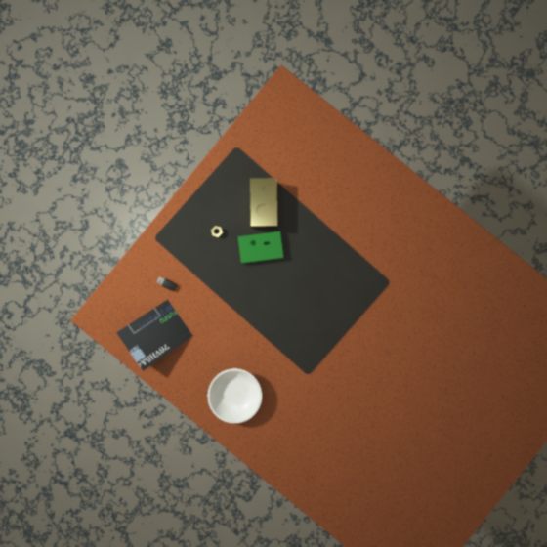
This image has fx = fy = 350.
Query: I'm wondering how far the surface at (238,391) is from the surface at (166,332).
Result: 7.1 inches.
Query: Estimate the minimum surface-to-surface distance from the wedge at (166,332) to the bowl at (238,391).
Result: 3.6 inches.
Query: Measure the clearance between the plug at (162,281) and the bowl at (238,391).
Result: 7.2 inches.
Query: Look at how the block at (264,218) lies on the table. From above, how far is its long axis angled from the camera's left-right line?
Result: 89°.
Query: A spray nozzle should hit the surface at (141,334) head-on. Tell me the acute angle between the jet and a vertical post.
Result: 20°.
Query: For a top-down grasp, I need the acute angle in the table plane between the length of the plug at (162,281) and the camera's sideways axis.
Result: 26°.
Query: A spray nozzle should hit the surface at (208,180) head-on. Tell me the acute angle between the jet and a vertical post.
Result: 2°.
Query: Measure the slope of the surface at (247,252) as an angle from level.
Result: 0°.
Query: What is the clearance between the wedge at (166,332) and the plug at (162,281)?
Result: 0.7 inches.
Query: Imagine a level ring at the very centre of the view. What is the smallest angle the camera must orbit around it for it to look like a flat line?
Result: 89°.
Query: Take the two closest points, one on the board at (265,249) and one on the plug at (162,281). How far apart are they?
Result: 5.3 inches.
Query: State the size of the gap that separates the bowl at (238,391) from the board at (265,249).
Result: 7.9 inches.
